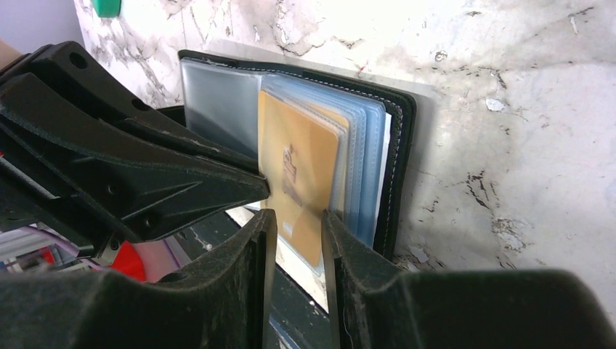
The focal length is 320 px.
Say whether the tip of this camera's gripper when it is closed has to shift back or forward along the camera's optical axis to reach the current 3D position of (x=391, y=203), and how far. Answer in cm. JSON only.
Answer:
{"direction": "back", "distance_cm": 2.0}

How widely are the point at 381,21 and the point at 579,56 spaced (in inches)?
2.41

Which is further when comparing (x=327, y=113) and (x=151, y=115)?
(x=151, y=115)

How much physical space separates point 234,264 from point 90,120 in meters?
0.112

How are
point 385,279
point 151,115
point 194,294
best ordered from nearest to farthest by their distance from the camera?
point 194,294 < point 385,279 < point 151,115

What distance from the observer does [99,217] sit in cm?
17.0

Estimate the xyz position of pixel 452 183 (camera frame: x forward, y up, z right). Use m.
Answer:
(0.113, -0.003, 0.051)

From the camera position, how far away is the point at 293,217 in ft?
0.573

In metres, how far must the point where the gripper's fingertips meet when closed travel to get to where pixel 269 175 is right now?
0.039

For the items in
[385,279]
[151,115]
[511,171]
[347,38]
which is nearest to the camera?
[385,279]

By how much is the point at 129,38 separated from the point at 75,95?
0.226 m

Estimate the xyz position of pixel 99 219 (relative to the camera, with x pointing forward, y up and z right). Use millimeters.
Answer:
(172, -24, -115)

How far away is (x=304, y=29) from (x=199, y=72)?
84 millimetres

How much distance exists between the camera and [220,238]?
0.990ft

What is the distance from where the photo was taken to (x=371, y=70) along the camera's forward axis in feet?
0.406

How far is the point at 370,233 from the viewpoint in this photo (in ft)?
0.470

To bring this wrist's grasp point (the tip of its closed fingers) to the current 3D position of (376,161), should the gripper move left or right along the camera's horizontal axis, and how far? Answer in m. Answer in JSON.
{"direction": "right", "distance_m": 0.032}

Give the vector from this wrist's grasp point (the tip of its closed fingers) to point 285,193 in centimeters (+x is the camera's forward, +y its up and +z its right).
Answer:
(2.3, 0.9, -0.8)

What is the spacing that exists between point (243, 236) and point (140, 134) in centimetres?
9.5

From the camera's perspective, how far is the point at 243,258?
88 millimetres

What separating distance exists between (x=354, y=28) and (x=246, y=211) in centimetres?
16.1

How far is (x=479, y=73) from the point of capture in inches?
3.77

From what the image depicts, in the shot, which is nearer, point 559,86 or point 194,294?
point 194,294

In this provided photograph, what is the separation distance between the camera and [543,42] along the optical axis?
0.270ft

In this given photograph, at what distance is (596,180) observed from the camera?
8.3 centimetres

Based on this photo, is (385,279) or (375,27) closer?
(385,279)

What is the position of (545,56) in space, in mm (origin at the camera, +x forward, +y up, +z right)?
(83, 32, 63)
